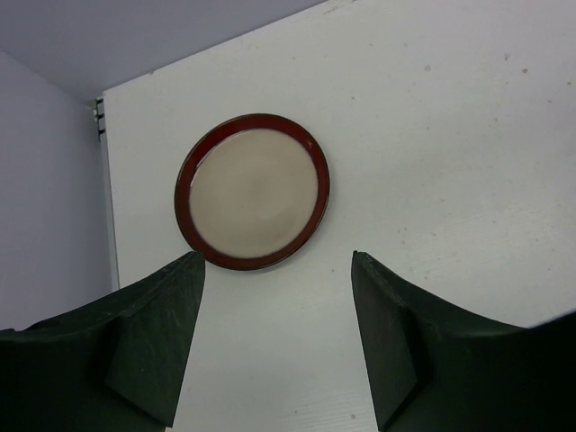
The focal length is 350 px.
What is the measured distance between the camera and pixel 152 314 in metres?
0.10

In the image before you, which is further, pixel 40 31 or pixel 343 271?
pixel 40 31

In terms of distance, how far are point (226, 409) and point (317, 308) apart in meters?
0.15

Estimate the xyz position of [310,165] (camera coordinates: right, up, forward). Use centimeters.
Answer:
(2.4, 6.7, 42.6)

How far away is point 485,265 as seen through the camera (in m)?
0.37

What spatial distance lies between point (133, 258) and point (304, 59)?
359 mm

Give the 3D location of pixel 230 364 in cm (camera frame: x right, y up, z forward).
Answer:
(-7.0, -16.8, 40.9)

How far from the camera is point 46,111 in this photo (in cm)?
49.4

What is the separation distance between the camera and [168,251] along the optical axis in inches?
18.29

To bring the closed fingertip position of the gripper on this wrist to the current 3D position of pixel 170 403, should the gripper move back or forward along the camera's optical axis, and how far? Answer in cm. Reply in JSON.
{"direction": "back", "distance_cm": 3.9}

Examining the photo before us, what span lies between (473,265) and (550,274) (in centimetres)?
7.1

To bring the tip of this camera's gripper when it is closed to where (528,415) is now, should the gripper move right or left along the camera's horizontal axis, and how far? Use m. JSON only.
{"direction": "right", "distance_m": 0.037}

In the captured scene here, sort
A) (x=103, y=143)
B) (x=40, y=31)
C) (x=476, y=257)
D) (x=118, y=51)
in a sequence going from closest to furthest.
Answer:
(x=476, y=257), (x=40, y=31), (x=118, y=51), (x=103, y=143)

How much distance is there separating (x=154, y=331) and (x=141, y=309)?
0.47 inches

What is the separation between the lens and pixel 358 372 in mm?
373

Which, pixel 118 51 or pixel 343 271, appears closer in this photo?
pixel 343 271

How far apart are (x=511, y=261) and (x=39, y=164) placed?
57.9 centimetres

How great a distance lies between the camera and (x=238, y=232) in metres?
0.42

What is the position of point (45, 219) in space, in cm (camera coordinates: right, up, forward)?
(-31.1, 0.2, 44.1)

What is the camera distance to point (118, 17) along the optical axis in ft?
1.50

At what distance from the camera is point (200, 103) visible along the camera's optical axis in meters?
0.51

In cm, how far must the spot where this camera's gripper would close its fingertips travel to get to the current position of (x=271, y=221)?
26.6

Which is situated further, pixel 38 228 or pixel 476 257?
pixel 38 228

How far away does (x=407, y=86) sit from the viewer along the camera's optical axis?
1.430 ft

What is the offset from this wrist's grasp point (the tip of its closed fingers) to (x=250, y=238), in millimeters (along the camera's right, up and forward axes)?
(-41, -4, 268)

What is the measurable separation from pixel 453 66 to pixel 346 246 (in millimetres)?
258

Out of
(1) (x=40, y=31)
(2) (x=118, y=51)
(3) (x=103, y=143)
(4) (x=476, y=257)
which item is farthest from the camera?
(3) (x=103, y=143)
